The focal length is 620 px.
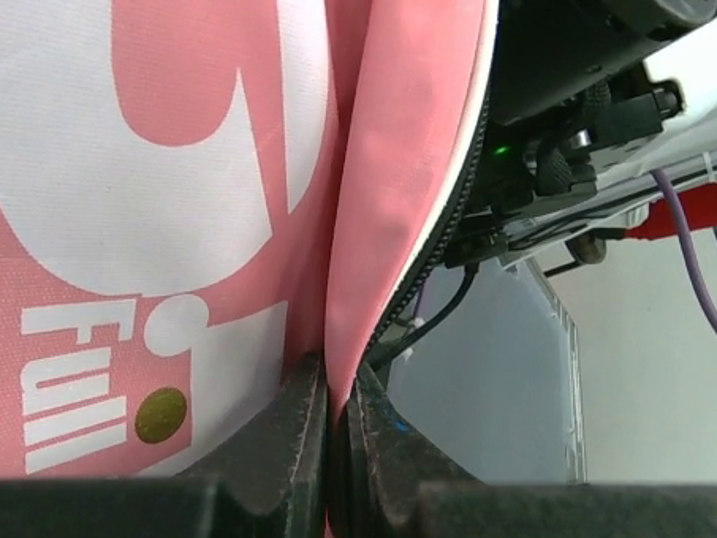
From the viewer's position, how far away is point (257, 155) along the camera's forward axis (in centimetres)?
12.3

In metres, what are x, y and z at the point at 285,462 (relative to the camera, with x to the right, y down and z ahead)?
(-0.010, 0.026, 0.083)

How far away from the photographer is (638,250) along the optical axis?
89.79 inches

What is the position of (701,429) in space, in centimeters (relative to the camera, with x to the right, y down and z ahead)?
(102.9, 48.1, 185.0)

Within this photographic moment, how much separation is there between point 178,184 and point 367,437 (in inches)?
2.41

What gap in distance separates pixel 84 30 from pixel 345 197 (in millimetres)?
55

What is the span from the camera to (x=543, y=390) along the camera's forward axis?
755 millimetres

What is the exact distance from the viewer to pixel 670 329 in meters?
2.077

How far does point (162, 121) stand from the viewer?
0.378ft

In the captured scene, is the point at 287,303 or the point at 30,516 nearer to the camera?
the point at 30,516

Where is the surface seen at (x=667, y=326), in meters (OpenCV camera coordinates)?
(1.035, 0.194, 2.089)

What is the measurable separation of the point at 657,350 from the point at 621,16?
84.74 inches

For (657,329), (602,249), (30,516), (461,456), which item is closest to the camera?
(30,516)

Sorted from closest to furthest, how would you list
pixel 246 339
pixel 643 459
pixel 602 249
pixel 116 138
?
pixel 116 138 < pixel 246 339 < pixel 602 249 < pixel 643 459

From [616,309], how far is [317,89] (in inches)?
89.29

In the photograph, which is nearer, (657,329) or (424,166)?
(424,166)

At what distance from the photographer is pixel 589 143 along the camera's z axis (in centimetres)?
22.5

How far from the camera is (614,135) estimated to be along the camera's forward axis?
0.738ft

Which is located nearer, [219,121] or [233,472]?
[233,472]

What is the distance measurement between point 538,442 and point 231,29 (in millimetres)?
663

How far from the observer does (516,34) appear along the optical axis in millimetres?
150

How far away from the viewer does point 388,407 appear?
109 mm
